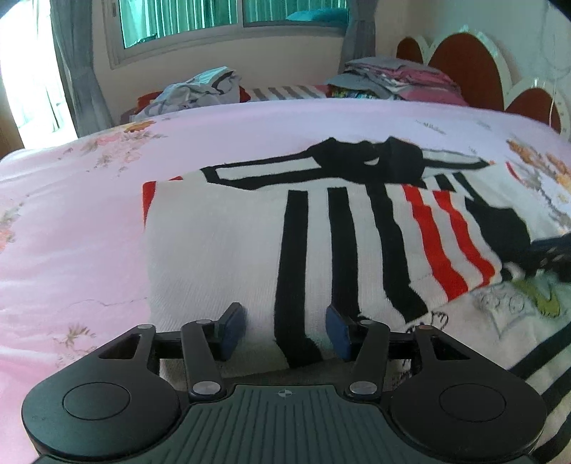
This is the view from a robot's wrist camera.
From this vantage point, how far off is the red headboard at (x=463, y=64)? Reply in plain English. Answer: Maybe 98.0 centimetres.
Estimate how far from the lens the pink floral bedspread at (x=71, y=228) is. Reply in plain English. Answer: I'd estimate 21.5 centimetres.
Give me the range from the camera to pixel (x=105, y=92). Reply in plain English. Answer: 122.8 centimetres or so.
